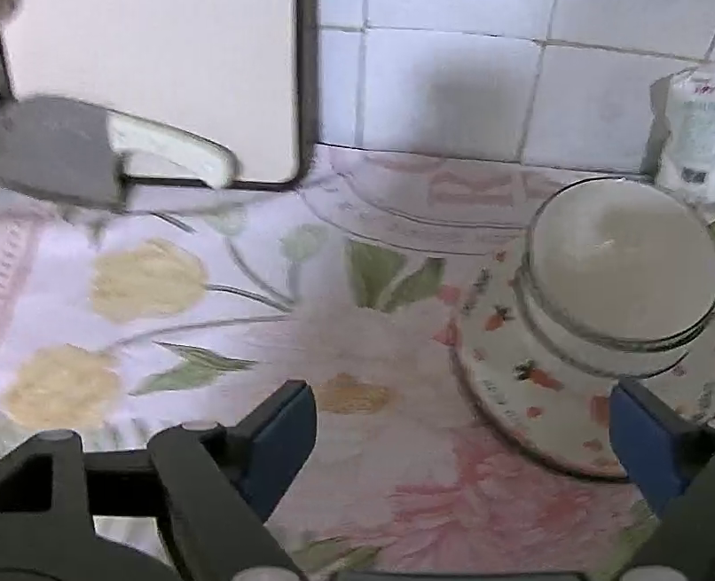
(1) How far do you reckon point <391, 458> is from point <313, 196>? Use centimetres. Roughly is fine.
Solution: 25
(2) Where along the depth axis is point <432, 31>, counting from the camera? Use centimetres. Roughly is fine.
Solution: 53
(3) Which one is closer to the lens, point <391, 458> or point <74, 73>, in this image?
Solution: point <391, 458>
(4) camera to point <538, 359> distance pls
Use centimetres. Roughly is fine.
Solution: 44
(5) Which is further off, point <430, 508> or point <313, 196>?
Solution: point <313, 196>
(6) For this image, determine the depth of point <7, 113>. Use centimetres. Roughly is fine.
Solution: 54
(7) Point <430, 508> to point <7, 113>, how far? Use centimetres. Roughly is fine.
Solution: 48
